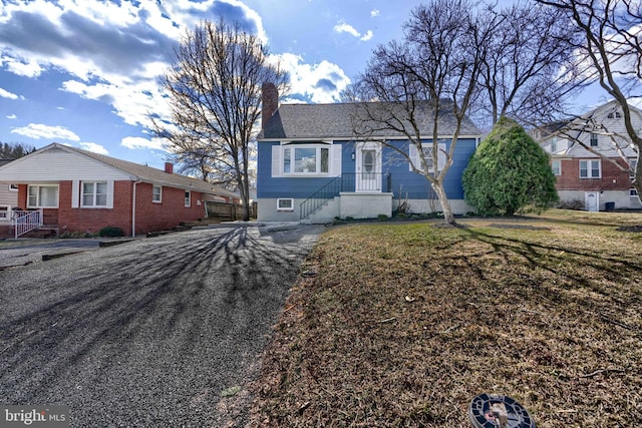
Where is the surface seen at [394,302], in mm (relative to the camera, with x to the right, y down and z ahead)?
(896, 1073, 3297)

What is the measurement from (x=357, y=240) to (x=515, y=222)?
5.71 meters

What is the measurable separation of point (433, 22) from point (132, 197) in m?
14.8

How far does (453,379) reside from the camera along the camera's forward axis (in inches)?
82.4

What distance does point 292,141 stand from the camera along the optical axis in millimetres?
13359

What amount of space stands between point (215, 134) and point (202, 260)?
568 inches

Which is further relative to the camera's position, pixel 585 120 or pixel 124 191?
pixel 124 191

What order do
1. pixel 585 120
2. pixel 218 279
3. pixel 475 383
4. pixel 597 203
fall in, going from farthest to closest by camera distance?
pixel 597 203 > pixel 585 120 > pixel 218 279 > pixel 475 383

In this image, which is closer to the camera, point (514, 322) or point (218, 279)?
point (514, 322)

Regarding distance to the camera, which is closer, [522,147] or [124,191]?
[522,147]

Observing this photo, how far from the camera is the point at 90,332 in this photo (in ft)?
10.9

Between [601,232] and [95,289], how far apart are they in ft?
34.7

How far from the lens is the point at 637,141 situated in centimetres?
621

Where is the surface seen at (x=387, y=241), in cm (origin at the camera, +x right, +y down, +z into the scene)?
(151, 61, 614)

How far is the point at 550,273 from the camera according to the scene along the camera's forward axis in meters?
3.59

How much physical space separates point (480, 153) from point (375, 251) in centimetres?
880

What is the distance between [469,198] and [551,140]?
17.2m

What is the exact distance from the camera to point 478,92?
8.06 metres

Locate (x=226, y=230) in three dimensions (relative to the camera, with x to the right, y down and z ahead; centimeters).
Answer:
(-415, 70, 1189)

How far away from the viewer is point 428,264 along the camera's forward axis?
4340 mm

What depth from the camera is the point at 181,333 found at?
322 centimetres

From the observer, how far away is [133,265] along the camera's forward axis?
612 cm

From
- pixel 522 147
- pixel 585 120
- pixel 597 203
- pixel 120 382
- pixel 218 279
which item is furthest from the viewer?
pixel 597 203
